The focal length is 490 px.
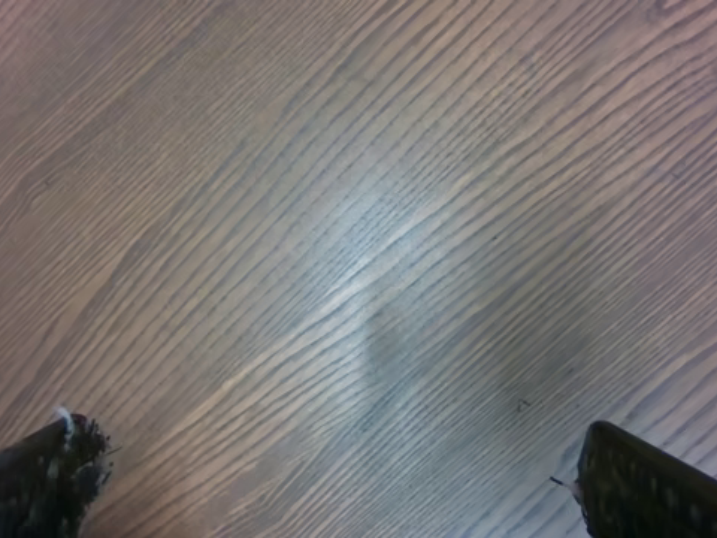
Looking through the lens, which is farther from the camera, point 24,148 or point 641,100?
point 24,148

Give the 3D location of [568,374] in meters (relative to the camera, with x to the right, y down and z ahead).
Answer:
(0.126, 0.063, 0.293)

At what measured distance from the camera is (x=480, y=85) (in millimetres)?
308

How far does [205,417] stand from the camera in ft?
1.08

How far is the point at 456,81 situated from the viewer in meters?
0.31

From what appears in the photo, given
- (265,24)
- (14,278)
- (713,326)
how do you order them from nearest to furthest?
(713,326) → (265,24) → (14,278)

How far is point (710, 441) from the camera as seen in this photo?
0.28 metres

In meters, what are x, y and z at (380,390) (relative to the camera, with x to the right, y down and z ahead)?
(0.014, 0.078, 0.311)

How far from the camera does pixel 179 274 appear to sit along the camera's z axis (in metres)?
0.34

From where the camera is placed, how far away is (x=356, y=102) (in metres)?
0.32

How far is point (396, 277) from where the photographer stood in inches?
12.28

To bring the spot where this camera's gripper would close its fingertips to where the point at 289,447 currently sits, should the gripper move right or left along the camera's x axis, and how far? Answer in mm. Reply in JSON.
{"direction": "left", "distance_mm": 43}

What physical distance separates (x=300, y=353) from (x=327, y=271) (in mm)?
57

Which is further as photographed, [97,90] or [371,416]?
[97,90]

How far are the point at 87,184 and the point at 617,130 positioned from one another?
1.185 ft

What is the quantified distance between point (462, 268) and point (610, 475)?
0.22 metres

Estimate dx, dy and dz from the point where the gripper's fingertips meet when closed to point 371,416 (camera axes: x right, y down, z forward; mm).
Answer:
(10, 60, 216)

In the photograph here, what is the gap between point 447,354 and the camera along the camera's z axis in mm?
305

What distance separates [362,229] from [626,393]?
18.7cm

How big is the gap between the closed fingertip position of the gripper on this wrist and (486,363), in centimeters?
22.3

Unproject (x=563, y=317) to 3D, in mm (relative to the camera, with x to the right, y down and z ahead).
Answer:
(124, 29, 295)

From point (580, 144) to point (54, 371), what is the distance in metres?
0.39

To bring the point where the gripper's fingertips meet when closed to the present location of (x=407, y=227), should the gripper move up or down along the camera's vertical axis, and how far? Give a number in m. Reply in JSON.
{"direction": "up", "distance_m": 0.061}

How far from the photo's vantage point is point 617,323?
29.0 cm

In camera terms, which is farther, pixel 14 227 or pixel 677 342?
pixel 14 227

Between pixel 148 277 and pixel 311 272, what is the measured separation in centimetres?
11.9

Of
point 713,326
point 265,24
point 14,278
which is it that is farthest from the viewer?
point 14,278
